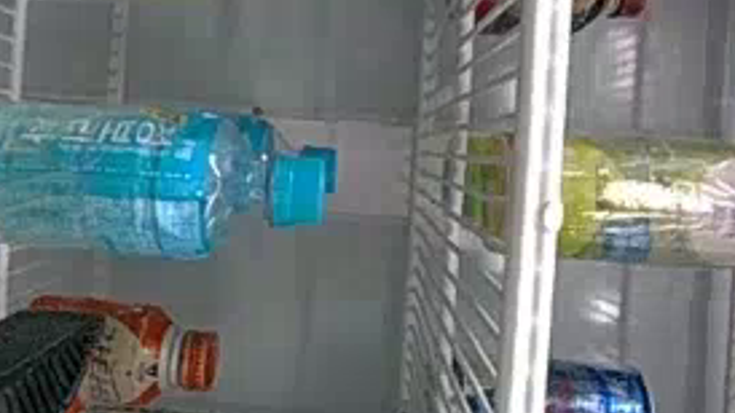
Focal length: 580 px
How wide should I open the fingers to get around the cap at pixel (299, 170) in inches? 0.9 inches
I'd like to know the distance between the blue-capped bottle at pixel (122, 181) and the cap at pixel (299, 170). (Unit: inches) 2.8 inches
camera to the blue-capped bottle at pixel (122, 181) distance pls
(Unit: inches) 9.0 inches
What's the depth of the cap at pixel (299, 170) in this frame in inches? 9.7 inches
